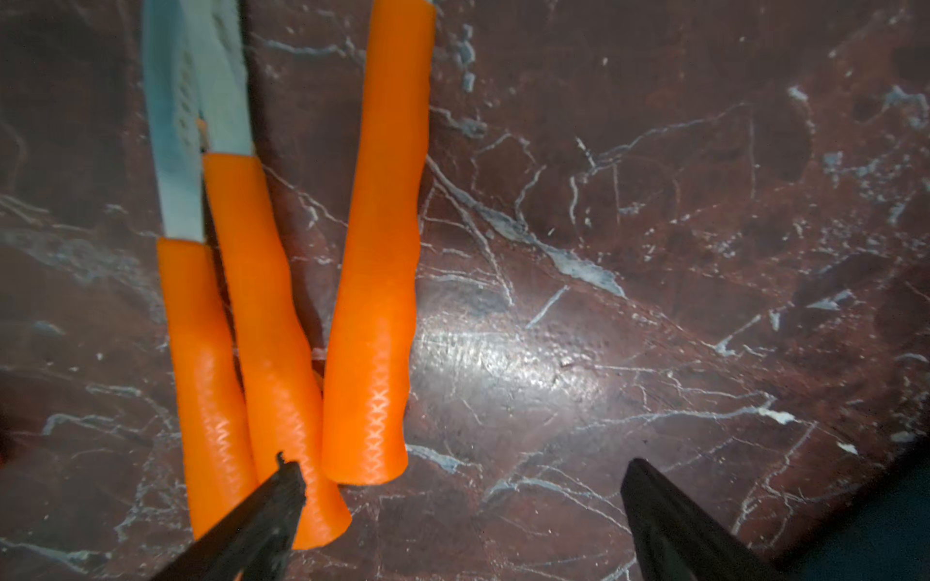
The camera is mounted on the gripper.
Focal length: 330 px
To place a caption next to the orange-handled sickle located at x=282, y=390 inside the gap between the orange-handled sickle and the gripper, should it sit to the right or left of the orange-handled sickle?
right
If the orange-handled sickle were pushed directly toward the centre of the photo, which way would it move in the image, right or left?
right
